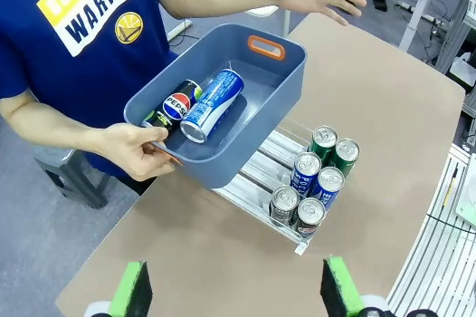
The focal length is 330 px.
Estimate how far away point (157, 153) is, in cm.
51.9
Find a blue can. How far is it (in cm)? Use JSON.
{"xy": [328, 186], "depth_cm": 59.1}
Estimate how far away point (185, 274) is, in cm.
66.4
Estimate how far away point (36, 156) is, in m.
1.364
